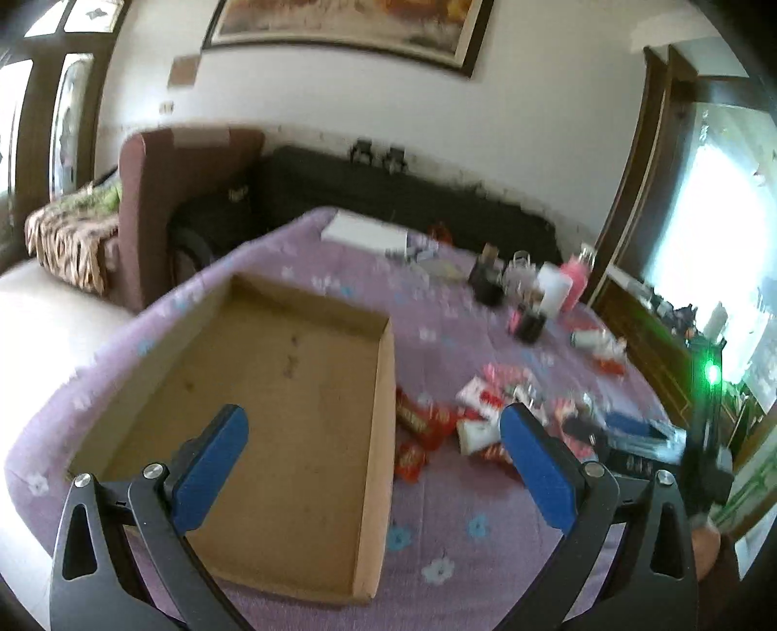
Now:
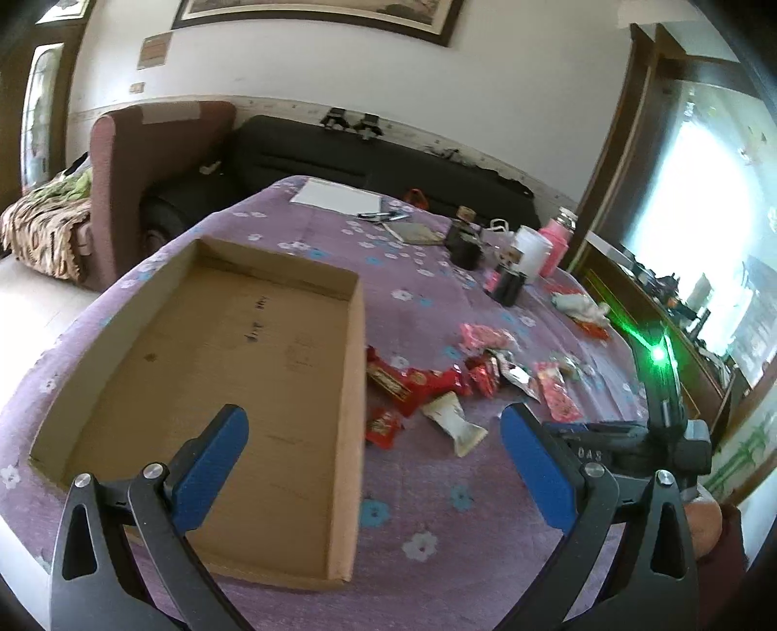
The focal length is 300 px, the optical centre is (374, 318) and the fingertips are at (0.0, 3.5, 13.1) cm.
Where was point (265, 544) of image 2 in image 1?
[295, 562]
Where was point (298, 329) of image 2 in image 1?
[330, 365]
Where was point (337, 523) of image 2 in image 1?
[364, 544]
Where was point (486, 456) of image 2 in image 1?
[503, 489]
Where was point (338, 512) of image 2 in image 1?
[366, 535]
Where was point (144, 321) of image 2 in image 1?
[181, 349]
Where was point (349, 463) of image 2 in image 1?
[378, 489]
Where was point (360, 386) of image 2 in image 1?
[390, 418]
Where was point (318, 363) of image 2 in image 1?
[349, 398]
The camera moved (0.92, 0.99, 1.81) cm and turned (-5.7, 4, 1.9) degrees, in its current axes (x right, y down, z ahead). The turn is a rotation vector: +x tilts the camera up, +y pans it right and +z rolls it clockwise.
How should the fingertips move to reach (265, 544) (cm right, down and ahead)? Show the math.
Match in image 1: (295, 562)
Lens distortion: too large to triangulate
Depth by eye ≈ 13.0 cm
Right of the camera ≈ -6.3 cm
Down from the camera ≈ 13.2 cm
From the fingertips = (right, down, depth) - fingertips = (-6.3, 13.2, 13.0) - (0.0, 3.5, 13.1) = (-6.3, 9.7, -0.1) cm
Between the fingers? no
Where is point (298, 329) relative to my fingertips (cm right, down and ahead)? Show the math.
Match in image 1: (330, 365)
Lens distortion: too large to triangulate
Depth by eye ≈ 28.2 cm
Right of the camera ≈ -7.3 cm
Down from the camera ≈ 1.1 cm
From the fingertips = (right, down, depth) - fingertips = (-7.3, 1.1, 28.2) - (0.0, 3.5, 13.1) = (-7.3, -2.4, 15.1) cm
Between the fingers? no
